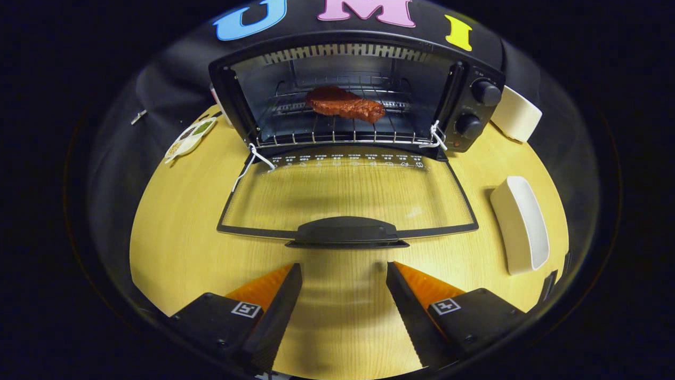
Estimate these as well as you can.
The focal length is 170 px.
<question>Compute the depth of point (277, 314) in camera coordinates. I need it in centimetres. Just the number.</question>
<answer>6.9</answer>
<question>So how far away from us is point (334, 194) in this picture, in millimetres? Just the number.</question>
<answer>203</answer>
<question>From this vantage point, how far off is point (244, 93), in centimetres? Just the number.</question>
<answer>15.4</answer>
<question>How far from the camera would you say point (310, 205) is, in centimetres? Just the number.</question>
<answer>19.9</answer>
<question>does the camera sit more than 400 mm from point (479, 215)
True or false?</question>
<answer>false</answer>
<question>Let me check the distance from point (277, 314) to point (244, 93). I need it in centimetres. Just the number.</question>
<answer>23.9</answer>
